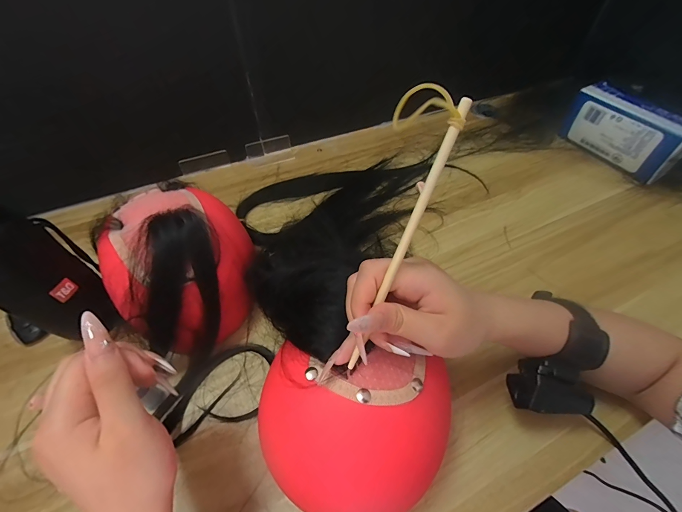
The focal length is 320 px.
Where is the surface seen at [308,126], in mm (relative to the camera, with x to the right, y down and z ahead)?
(-94, -374, 929)

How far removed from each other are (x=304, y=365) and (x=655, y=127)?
625 millimetres

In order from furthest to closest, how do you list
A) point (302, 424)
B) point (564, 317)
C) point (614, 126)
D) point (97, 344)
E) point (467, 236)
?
point (614, 126) > point (467, 236) > point (564, 317) > point (302, 424) > point (97, 344)

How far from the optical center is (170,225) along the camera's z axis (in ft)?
1.03

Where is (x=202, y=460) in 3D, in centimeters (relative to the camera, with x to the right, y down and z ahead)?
(-12.9, 19.0, 30.1)

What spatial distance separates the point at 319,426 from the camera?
225 millimetres

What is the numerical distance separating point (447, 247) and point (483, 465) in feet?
0.87

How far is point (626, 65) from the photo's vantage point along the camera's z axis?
49.2cm

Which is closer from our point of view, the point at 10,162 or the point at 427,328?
the point at 427,328

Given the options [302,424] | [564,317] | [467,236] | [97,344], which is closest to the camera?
[97,344]

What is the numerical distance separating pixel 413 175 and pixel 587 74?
1.146 ft

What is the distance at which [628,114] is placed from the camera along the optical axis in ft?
1.67

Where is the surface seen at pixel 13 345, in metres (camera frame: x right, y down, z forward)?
(-0.379, 0.103, 0.373)

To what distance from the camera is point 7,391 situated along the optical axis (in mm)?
345

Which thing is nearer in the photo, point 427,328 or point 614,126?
point 427,328

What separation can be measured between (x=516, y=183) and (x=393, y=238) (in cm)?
26.0

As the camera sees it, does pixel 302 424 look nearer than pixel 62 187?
Yes

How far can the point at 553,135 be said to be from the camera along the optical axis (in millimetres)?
642

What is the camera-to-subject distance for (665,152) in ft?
1.61

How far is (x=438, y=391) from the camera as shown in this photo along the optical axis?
0.25m

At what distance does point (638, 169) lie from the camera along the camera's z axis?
0.53m

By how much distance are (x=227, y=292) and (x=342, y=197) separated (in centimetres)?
24.8

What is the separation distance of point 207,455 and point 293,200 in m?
0.34
